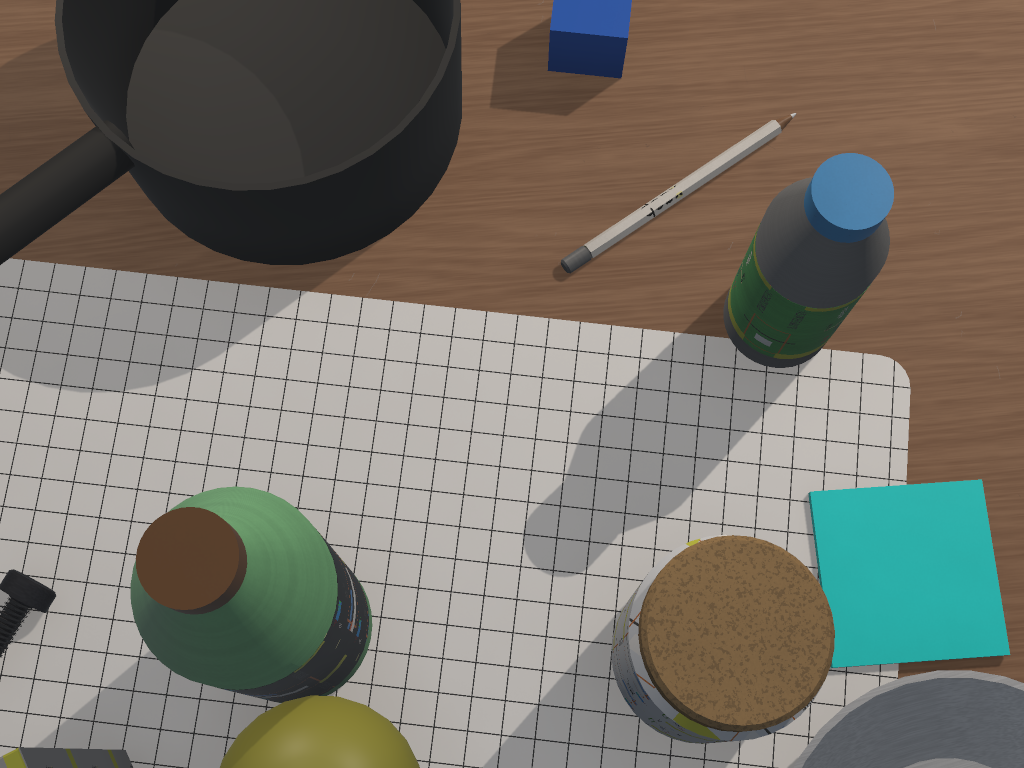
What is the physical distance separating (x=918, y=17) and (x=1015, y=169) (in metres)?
0.091

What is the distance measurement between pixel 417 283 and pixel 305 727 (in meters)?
0.218

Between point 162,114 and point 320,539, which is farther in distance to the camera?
point 162,114

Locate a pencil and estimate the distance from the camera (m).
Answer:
[674, 194], 0.656 m

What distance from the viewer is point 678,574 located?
499mm

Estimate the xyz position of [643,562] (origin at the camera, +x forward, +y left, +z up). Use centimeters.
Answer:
(61.6, -5.8, -7.9)

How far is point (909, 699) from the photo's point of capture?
58.2cm

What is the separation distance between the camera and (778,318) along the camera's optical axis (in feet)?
1.898

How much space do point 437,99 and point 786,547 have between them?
24.8 centimetres

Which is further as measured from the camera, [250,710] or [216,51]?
[216,51]

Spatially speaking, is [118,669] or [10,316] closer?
[118,669]

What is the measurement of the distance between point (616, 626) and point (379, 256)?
20.5cm

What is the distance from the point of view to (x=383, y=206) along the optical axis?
62.3 centimetres

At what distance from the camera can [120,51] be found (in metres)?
0.657

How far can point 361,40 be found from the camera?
0.680 meters

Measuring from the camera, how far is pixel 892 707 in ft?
1.907

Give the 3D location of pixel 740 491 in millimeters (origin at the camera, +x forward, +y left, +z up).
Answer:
(625, -102, -48)

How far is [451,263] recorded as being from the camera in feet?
2.148
